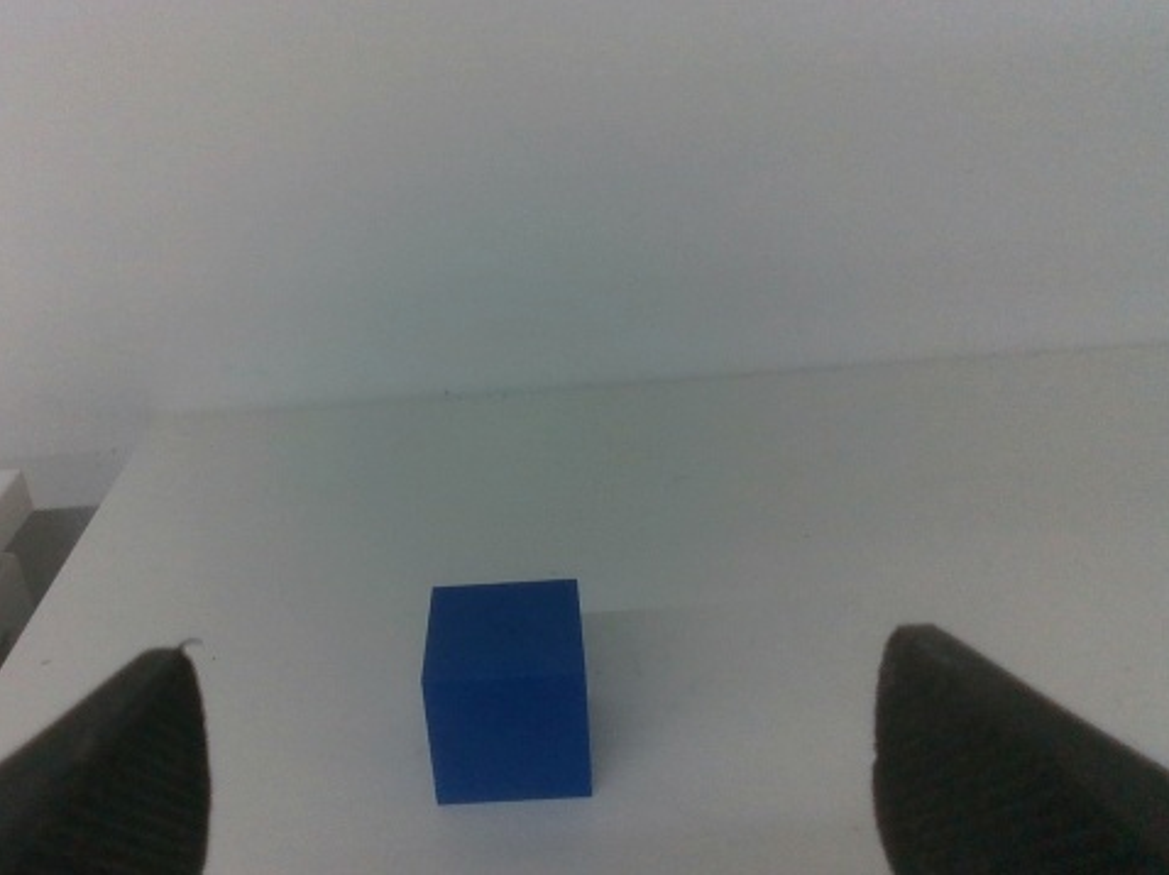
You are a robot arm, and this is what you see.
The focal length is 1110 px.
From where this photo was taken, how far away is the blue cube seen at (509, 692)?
33.7 cm.

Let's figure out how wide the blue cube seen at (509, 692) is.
4.9 cm.

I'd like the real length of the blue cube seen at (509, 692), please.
7.0 cm.

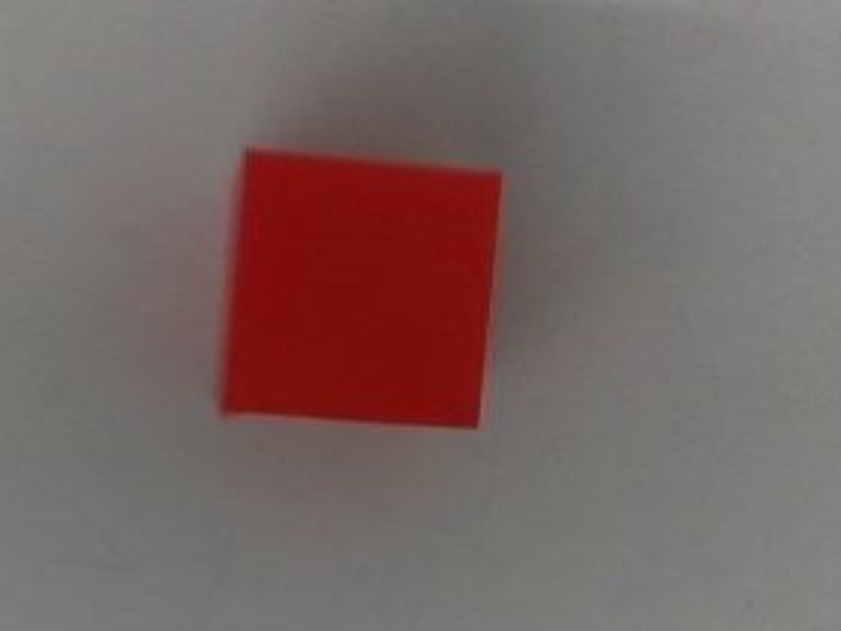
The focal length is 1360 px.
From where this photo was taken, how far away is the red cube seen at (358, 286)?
25.1 cm.

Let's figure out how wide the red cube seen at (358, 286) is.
4.9 cm.

